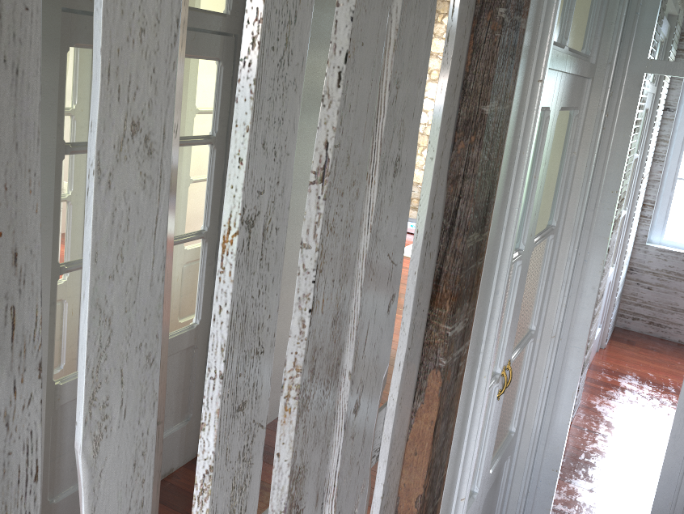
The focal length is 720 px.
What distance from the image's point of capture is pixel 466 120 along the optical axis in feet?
4.51

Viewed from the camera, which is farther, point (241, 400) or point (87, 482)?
point (241, 400)

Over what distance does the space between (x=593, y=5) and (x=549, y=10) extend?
40.0 inches

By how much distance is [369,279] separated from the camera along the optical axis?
1.13 metres

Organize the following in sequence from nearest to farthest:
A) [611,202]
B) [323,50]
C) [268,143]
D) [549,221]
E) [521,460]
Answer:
[268,143], [549,221], [611,202], [521,460], [323,50]

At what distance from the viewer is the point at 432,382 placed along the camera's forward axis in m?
1.51

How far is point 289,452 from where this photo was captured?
102cm

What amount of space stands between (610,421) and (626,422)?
0.11m

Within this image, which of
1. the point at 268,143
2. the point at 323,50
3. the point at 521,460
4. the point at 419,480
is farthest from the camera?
the point at 323,50

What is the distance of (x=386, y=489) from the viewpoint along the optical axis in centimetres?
147

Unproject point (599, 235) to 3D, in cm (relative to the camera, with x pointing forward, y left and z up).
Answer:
(284, -102, 9)

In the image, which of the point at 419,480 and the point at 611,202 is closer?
the point at 419,480

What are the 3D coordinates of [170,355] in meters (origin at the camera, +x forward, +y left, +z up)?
(3.29, 0.78, -0.45)

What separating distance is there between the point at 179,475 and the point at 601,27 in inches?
107

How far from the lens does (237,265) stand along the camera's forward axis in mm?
783

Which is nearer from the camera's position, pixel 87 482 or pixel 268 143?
pixel 87 482

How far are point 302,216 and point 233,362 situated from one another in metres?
3.07

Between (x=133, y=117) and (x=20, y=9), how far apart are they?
0.14 metres

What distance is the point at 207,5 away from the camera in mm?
5956

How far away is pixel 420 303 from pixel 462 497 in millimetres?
743

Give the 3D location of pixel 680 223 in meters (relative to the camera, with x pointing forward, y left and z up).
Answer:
(6.28, -2.97, 0.30)

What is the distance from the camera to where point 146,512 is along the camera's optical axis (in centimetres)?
74

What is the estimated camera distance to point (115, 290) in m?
0.62
